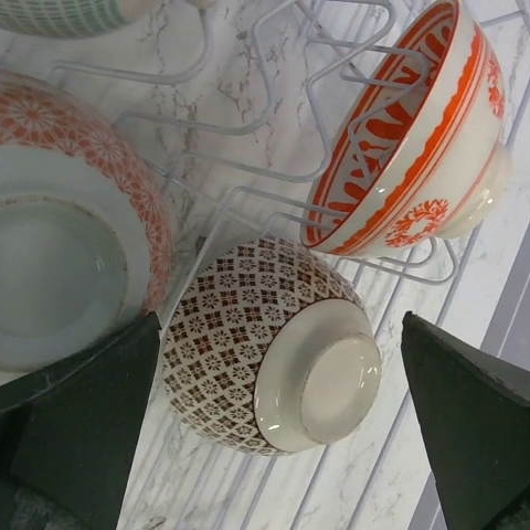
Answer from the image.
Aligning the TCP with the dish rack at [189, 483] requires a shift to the left.
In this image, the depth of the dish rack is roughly 25.8 cm.
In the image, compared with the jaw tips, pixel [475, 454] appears lower.
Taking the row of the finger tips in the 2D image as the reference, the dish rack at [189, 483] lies below it.
